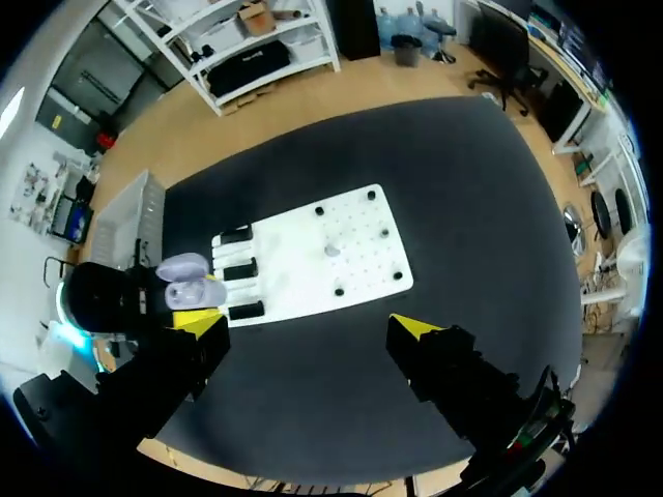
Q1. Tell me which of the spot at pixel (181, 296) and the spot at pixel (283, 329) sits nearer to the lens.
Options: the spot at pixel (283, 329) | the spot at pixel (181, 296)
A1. the spot at pixel (181, 296)

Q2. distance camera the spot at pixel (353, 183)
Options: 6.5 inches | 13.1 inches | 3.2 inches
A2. 13.1 inches

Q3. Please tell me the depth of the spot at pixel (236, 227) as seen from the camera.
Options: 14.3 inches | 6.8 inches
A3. 14.3 inches

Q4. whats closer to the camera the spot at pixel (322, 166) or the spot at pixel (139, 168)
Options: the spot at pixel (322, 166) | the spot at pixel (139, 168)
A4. the spot at pixel (322, 166)

